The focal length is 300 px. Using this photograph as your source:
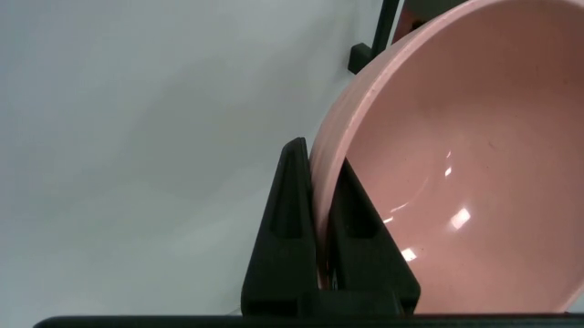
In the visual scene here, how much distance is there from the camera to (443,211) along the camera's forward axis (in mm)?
171

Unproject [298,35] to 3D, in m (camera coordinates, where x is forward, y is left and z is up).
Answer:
(0.197, -0.006, 0.088)

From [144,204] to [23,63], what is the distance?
127 millimetres

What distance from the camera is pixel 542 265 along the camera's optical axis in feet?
0.52

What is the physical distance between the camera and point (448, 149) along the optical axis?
0.540 feet

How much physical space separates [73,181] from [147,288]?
0.19m

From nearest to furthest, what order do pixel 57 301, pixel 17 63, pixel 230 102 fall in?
pixel 17 63
pixel 230 102
pixel 57 301

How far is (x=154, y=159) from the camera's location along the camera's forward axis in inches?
8.12

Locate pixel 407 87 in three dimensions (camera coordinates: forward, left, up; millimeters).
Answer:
(134, -53, 37)

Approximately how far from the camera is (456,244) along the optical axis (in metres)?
0.17

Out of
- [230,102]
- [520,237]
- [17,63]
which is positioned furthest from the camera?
[230,102]

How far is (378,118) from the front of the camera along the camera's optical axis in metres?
0.14

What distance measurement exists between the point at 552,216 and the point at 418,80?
0.11 meters

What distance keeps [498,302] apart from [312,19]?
197 millimetres

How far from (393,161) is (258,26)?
0.11m

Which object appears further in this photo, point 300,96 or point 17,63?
point 300,96

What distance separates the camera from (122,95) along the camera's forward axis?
0.16m

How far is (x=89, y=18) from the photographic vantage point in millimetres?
131

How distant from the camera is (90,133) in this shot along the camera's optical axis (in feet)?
0.55

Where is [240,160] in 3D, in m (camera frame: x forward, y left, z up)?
(0.257, 0.043, 0.007)

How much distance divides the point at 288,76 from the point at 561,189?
0.17 metres

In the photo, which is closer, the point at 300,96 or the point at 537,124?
the point at 537,124

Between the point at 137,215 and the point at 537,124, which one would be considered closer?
the point at 537,124
